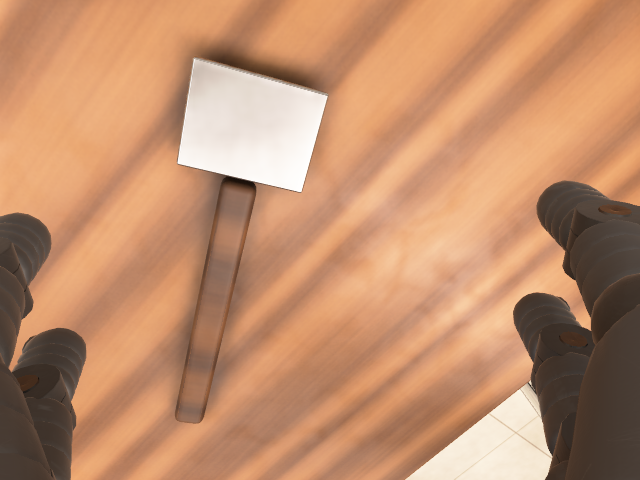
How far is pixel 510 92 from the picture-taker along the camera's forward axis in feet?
0.842

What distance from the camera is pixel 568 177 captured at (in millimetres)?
283

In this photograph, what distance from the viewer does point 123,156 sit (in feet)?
0.822

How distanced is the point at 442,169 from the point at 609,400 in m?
0.227

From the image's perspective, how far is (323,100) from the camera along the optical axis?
0.234 m

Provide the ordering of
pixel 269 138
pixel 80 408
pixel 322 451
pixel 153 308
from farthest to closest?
pixel 322 451 > pixel 80 408 > pixel 153 308 > pixel 269 138

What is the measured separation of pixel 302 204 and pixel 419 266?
3.46 inches

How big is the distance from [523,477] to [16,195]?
1897 millimetres

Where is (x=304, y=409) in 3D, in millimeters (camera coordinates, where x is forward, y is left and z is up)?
(344, 12, -126)

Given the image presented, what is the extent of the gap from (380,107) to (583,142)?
4.93 inches

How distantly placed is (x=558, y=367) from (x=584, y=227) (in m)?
0.036

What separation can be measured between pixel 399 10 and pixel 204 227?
6.22 inches

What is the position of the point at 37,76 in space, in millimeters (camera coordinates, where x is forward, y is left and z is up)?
(230, 140, 81)

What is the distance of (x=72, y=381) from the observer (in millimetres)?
125

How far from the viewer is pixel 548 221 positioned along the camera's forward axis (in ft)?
0.402

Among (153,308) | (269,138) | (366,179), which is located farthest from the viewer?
(153,308)

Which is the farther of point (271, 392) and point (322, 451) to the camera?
point (322, 451)

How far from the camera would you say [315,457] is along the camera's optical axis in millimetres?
367

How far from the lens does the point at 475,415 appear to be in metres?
0.364

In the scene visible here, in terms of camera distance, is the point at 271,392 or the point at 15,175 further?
the point at 271,392

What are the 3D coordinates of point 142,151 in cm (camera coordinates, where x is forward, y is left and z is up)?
(25.1, 9.6, 4.8)

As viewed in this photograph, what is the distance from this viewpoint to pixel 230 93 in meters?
0.228

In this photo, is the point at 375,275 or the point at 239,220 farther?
the point at 375,275
